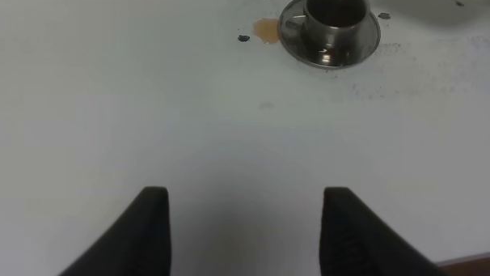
Do we move right or left to line up with the spill at (265, 31)? Reply in plain English. -> I'd say right.
Given the gripper's current pointing direction, how far ahead of the fingertips is the spill at (265, 31)? Reply in plain English. -> 341 millimeters ahead.
